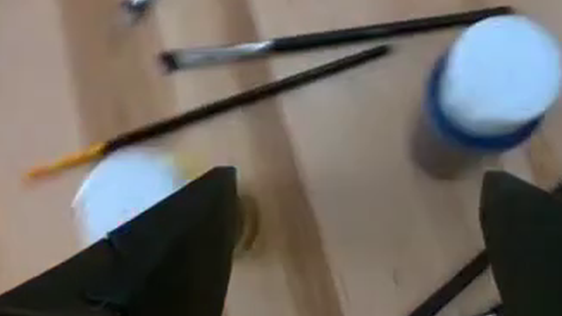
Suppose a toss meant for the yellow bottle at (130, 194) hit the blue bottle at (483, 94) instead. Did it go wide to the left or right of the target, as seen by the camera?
Right
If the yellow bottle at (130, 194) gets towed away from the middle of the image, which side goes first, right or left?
Left
